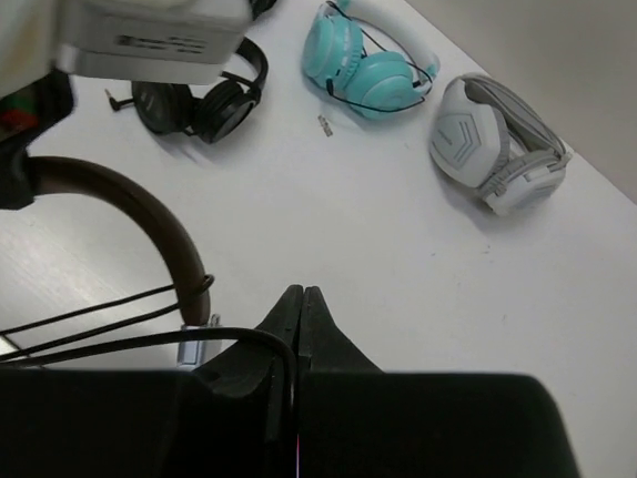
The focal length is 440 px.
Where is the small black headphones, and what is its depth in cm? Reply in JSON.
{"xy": [169, 109], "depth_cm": 41.0}
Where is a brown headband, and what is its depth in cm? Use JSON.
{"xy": [56, 175], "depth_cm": 18.7}
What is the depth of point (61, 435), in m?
0.031
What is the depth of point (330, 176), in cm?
51.1
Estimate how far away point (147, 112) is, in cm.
43.2
